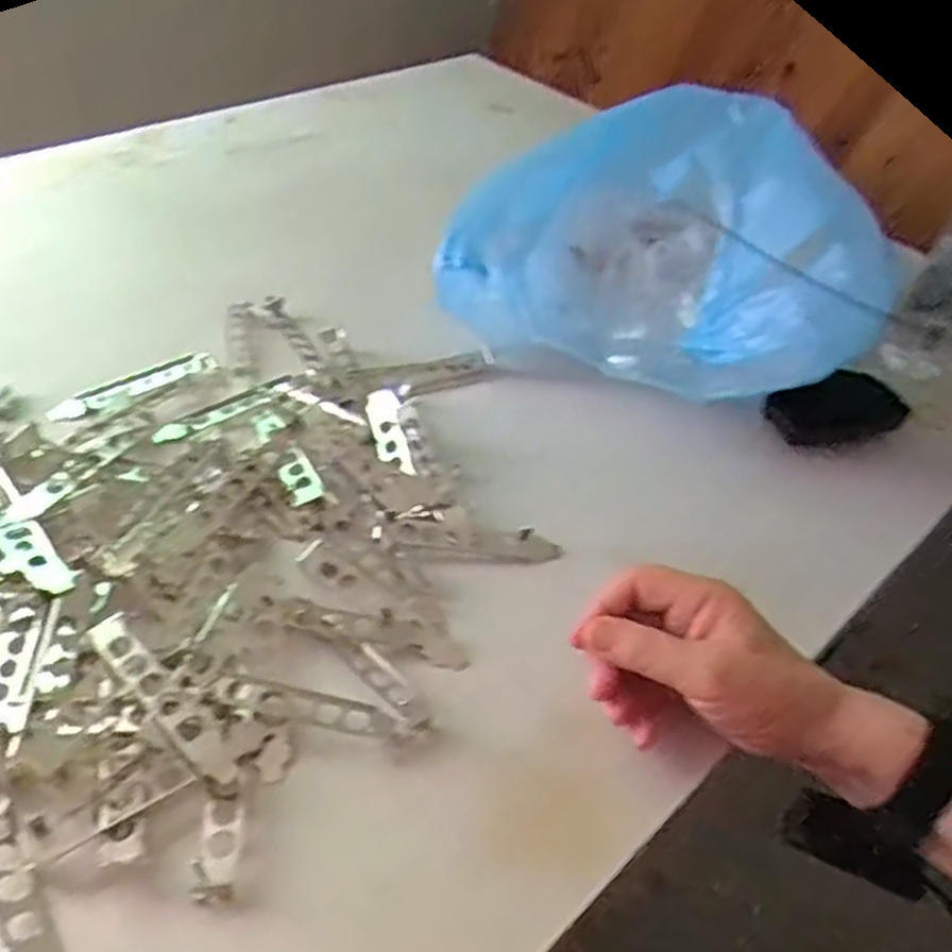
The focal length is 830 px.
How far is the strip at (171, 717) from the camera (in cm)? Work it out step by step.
Endpoints: (99, 622), (237, 791)
Physical size ≈ 11.3 cm
Size in pixels = √((237 - 99)² + (791 - 622)²) = 218 px
Distance from the camera = focal length × physical size / size in pixels = 830 × 11.3 / 218 = 43.0 cm
